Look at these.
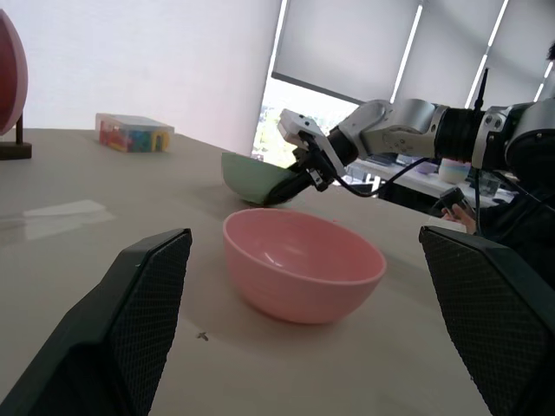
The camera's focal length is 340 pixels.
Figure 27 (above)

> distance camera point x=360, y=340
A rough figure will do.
approximately 26 centimeters
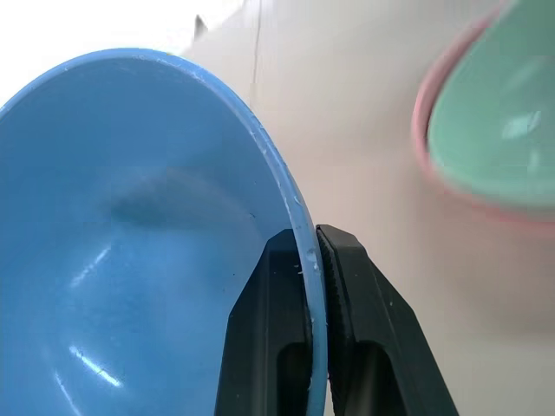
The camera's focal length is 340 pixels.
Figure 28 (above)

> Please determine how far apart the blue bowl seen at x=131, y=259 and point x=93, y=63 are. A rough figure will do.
approximately 8 centimeters
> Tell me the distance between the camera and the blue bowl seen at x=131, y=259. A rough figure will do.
approximately 14 centimeters
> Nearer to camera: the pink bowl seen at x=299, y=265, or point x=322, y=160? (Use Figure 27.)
the pink bowl seen at x=299, y=265
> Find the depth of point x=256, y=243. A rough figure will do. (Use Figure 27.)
approximately 33 centimeters
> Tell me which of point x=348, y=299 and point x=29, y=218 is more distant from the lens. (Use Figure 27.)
point x=29, y=218
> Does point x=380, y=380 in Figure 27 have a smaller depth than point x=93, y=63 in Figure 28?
no
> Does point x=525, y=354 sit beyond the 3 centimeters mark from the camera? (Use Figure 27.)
yes
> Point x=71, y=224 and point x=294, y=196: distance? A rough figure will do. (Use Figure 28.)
approximately 11 centimeters
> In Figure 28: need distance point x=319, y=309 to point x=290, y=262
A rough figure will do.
approximately 1 centimeter
